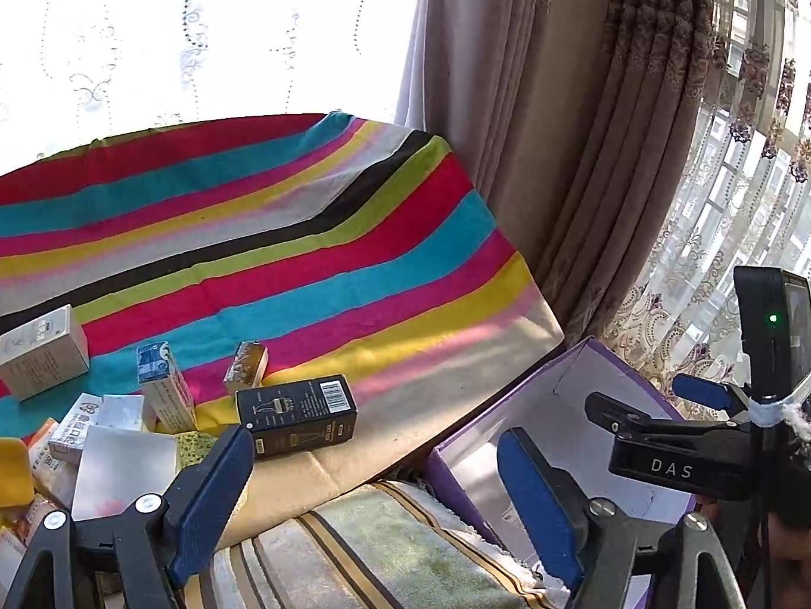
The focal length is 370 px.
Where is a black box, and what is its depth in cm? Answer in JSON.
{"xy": [296, 415], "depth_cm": 24.5}
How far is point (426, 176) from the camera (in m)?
0.509
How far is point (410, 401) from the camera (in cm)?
32.0
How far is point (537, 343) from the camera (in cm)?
40.8
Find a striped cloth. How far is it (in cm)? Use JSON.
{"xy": [260, 250], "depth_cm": 47.3}
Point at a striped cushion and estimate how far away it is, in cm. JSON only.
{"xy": [380, 573], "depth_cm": 15.5}
